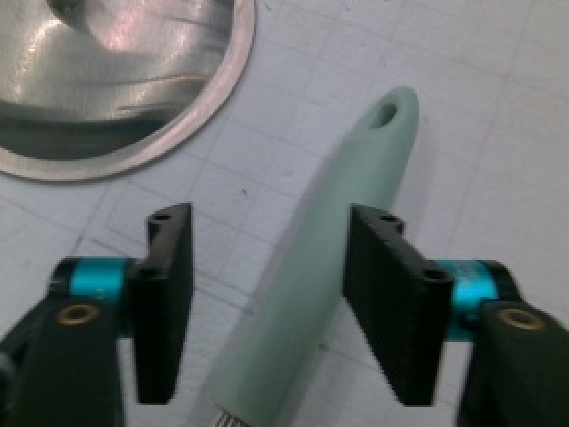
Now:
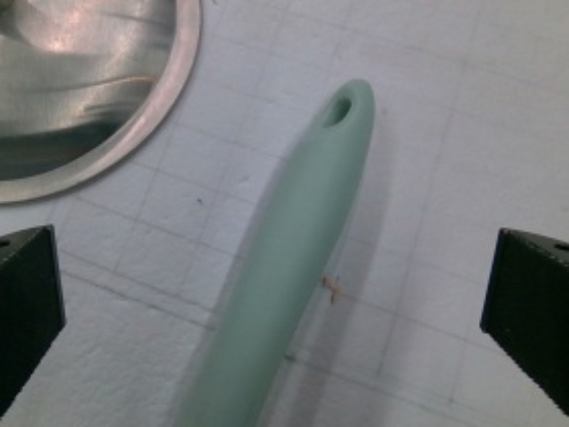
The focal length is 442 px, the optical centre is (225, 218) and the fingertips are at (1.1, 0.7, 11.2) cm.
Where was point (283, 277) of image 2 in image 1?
[321, 266]
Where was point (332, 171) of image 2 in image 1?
[375, 170]
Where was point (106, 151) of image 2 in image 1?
[158, 139]
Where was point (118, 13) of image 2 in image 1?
[179, 14]
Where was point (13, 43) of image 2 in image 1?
[81, 36]
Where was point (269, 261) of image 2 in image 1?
[308, 251]
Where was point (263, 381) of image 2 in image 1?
[298, 361]
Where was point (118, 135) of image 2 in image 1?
[171, 125]
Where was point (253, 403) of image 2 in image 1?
[286, 383]
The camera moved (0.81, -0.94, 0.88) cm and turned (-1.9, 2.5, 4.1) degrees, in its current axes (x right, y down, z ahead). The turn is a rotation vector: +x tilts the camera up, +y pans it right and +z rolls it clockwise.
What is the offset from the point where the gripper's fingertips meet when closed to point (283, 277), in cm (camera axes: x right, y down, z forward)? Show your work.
In image 1: (321, 266)
Lens distortion: small
Without the rotation = (321, 266) rotated by (1.9, -2.5, -4.1) degrees = (303, 245)
Shift in y = 245 - 277 = -32 px
Pixels from centre = 245 - 218 = 27 px
Depth = (focal length · move down - pixels from centre · move ahead) / shift = (442 · (-0.94) - 27 · 0.88) / (-32) = (-415.48 - 23.76) / (-32) = -439.24 / (-32) = 13.7 cm
Right of the camera = (x - centre x) · depth / focal length = (283 - 225) · 13.7 / 442 = 1.8 cm
Down from the camera = (y - centre y) · depth / focal length = (277 - 218) · 13.7 / 442 = 1.8 cm
Offset = (right, down, depth) - fingertips = (1.8, 1.8, 13.7) - (1.1, 0.7, 11.2) = (0.7, 1.1, 2.5) cm
If I closed now, would that point be between the fingertips? no
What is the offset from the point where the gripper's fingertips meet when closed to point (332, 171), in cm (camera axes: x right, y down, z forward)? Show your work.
In image 1: (375, 170)
Lens distortion: small
Without the rotation = (375, 170) rotated by (1.9, -2.5, -4.1) degrees = (350, 146)
Shift in y = 146 - 171 = -25 px
Pixels from centre = 146 - 218 = -72 px
Depth = (focal length · move down - pixels from centre · move ahead) / shift = (442 · (-0.94) - (-72) · 0.88) / (-25) = (-415.48 - (-63.36)) / (-25) = -352.12 / (-25) = 14.1 cm
Right of the camera = (x - centre x) · depth / focal length = (332 - 225) · 14.1 / 442 = 3.4 cm
Down from the camera = (y - centre y) · depth / focal length = (171 - 218) · 14.1 / 442 = -1.5 cm
Offset = (right, down, depth) - fingertips = (3.4, -1.5, 14.1) - (1.1, 0.7, 11.2) = (2.3, -2.2, 2.9) cm
If I closed now, would that point be between the fingertips? no
